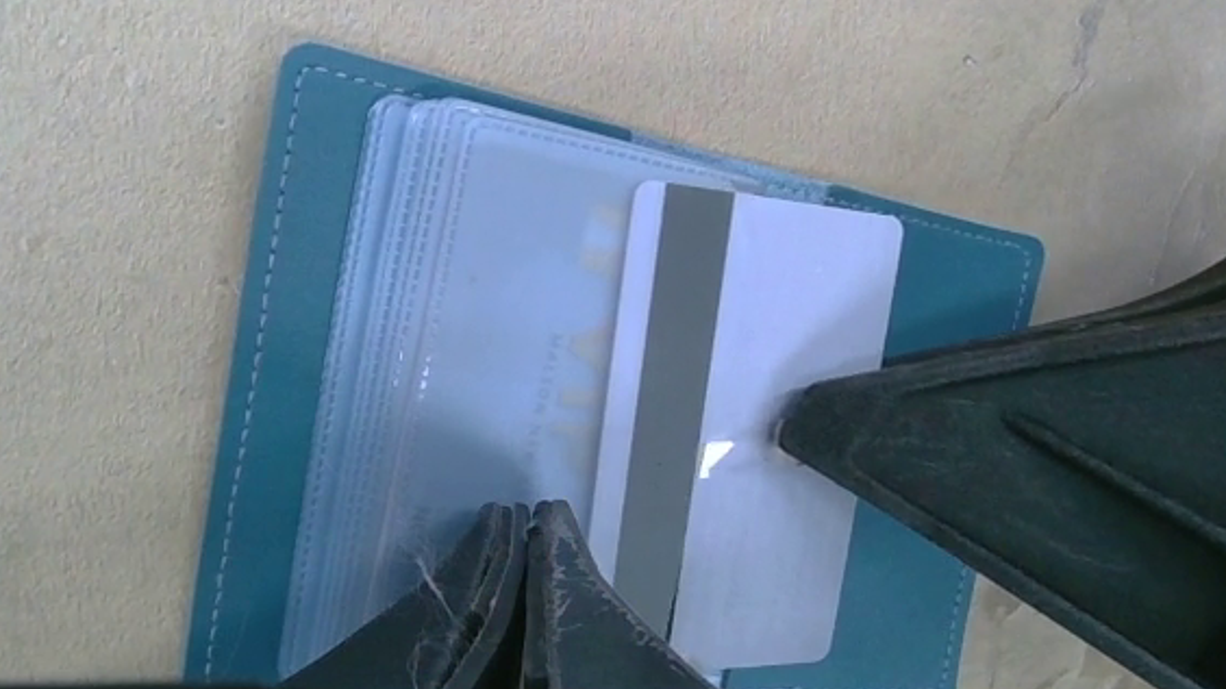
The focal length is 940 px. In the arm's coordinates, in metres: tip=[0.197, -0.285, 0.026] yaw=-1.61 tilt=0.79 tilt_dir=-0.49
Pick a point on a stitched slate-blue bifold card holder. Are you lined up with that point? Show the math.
Stitched slate-blue bifold card holder: at (424, 351)
Where the gripper would land if lowered straight down: (491, 494)
Gap right in the picture ≈ -0.013 m
Gap up in the picture ≈ 0.027 m
Picture right, in the arm's axes = (cos(yaw), sin(yaw)) = (cos(-1.61), sin(-1.61)) = (-0.039, -0.999)
Picture up, in the arm's axes = (-sin(yaw), cos(yaw)) = (0.999, -0.039)
Move = gap right × picture right + gap up × picture up = -0.013 × (-0.039, -0.999) + 0.027 × (0.999, -0.039) = (0.027, 0.012) m
Goal = tip + move = (0.197, -0.285) + (0.027, 0.012) = (0.224, -0.273) m
Distance to move = √(0.027² + 0.012²) = 0.030 m
Lined up (within 0.02 m)? 0.030 ≥ 0.02, so no
